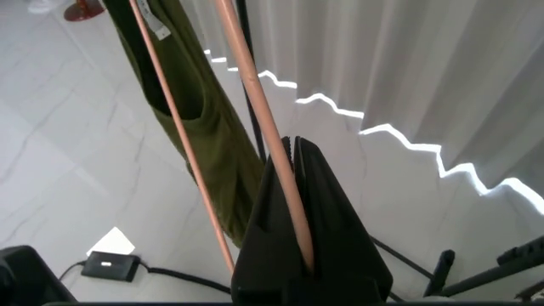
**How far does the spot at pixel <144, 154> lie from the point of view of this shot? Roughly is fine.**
It's 1.5 m away.

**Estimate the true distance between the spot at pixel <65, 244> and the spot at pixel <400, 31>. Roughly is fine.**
1.7 m

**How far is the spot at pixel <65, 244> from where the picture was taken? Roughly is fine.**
1.2 m.

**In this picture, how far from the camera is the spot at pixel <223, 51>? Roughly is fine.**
About 1.8 m.

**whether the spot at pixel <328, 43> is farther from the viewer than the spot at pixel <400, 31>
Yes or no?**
yes

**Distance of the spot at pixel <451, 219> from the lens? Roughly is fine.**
The spot at pixel <451, 219> sits about 1.1 m away.

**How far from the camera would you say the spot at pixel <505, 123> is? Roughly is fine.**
1.0 m or so.

